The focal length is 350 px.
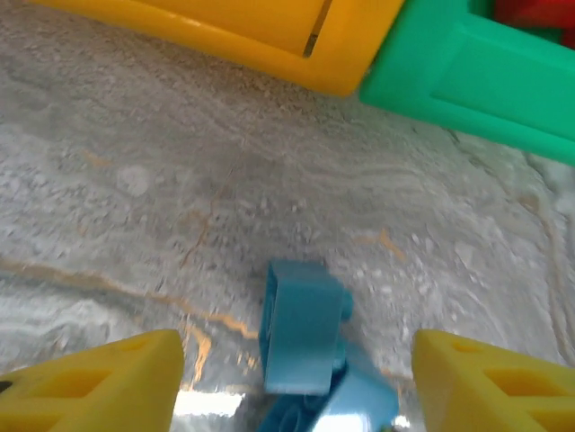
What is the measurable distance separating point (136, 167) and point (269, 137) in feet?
0.15

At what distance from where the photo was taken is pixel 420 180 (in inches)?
5.24

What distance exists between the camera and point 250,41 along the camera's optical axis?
0.287 feet

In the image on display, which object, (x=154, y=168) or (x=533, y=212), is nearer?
(x=154, y=168)

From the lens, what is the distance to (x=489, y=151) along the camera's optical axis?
0.446 ft

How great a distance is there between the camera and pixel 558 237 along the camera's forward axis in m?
0.14

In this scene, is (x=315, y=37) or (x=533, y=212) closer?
(x=315, y=37)

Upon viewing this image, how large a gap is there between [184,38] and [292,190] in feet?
0.19

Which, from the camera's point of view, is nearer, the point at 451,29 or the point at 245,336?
the point at 451,29

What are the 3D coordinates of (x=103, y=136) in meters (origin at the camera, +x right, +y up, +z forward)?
(-0.062, 0.027, 0.116)

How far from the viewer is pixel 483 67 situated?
86 mm

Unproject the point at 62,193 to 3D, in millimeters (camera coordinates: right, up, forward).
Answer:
(-76, 8, 116)

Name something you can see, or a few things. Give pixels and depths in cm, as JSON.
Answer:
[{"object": "table", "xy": [135, 180], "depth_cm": 11.9}, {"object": "orange bin", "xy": [225, 36], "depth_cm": 8.7}, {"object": "blue lego", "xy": [304, 319], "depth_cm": 9.8}]

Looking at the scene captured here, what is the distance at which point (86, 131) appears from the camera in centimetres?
11.5

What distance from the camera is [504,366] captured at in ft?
0.23

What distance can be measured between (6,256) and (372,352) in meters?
0.13

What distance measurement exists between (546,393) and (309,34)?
0.294 ft

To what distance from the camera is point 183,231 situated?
0.402 ft
